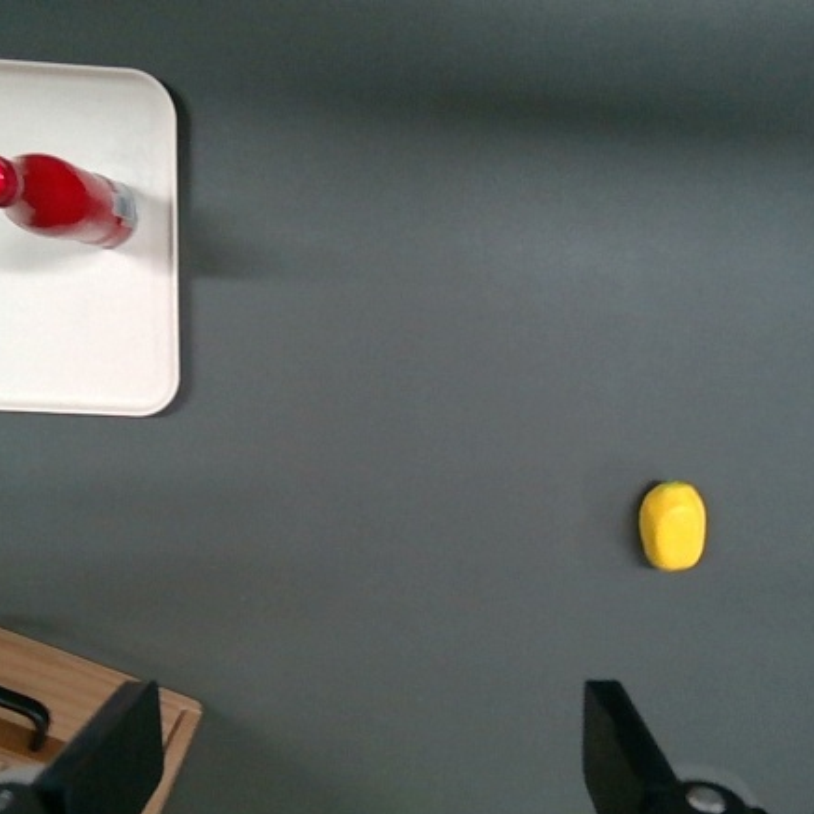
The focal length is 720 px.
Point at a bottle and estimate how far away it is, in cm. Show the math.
Location: (51, 196)
Edge pixels: (33, 232), (57, 159)
Span in pixels = sqrt((57 - 33)**2 + (232 - 159)**2) = 77 px
True span ~ 4.7 cm
Depth = focal length * true span / span in pixels = 720 * 4.7 / 77 = 43.9 cm
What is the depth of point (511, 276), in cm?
59.2
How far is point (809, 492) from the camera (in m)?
0.65
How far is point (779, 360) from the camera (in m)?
0.62
